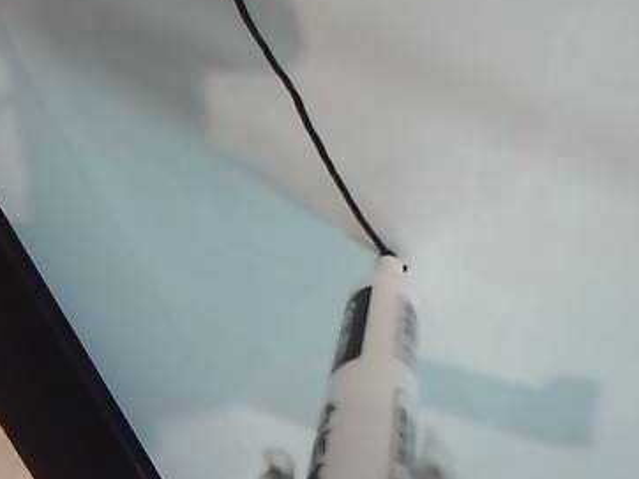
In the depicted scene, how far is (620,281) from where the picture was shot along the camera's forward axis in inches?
5.92

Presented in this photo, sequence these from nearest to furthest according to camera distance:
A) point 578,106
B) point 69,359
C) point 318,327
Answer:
point 578,106 < point 318,327 < point 69,359

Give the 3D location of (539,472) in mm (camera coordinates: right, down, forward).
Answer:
(50, 53, 185)

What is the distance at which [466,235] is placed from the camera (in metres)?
0.171

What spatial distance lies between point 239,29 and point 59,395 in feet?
0.585

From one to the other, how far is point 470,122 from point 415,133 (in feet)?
0.047

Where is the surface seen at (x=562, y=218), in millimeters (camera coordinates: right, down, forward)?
(47, -4, 153)

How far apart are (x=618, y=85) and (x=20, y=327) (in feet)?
0.806

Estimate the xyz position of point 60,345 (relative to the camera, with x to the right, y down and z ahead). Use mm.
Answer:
(-94, 38, 318)

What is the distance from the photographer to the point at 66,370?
1.043 ft

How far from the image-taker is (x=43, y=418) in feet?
1.015

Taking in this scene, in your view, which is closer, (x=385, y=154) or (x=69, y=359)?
(x=385, y=154)

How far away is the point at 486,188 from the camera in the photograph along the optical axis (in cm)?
16.2

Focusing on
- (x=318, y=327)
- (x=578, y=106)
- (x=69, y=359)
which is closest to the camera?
(x=578, y=106)

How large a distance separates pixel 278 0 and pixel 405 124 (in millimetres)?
41

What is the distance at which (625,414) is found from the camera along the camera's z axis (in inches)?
6.38

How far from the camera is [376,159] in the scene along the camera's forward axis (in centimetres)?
17.9

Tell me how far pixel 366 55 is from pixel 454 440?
9.6 cm

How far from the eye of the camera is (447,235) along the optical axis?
174mm

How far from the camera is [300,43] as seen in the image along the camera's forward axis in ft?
0.590

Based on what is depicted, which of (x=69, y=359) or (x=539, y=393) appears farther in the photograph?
(x=69, y=359)

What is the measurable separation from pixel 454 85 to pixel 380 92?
19mm

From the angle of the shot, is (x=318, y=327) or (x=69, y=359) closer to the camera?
(x=318, y=327)
